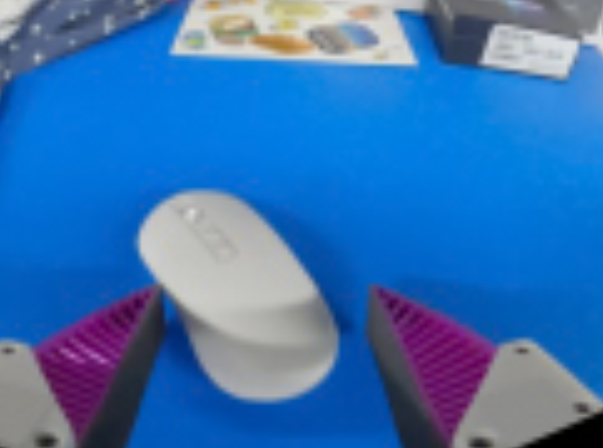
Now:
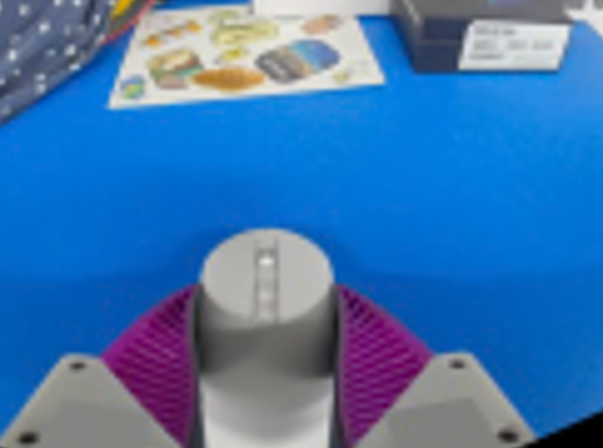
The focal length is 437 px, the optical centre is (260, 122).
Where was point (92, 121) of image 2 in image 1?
[152, 64]
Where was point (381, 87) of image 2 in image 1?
[413, 68]
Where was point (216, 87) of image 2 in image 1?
[271, 48]
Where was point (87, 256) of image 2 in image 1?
[146, 170]
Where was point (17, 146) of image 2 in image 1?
[80, 76]
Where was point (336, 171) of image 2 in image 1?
[372, 127]
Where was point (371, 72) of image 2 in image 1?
[405, 55]
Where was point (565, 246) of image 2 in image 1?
[561, 215]
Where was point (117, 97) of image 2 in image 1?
[179, 45]
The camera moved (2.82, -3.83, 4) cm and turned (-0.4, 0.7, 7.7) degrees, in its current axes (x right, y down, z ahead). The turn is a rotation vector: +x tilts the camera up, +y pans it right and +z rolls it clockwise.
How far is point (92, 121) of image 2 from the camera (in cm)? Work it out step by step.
Match in image 1: (152, 64)
Lens distortion: too large to triangulate
Depth ~ 30.9 cm
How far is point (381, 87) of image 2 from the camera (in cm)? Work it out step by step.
Match in image 1: (413, 68)
Lens distortion: too large to triangulate
Depth ~ 31.3 cm
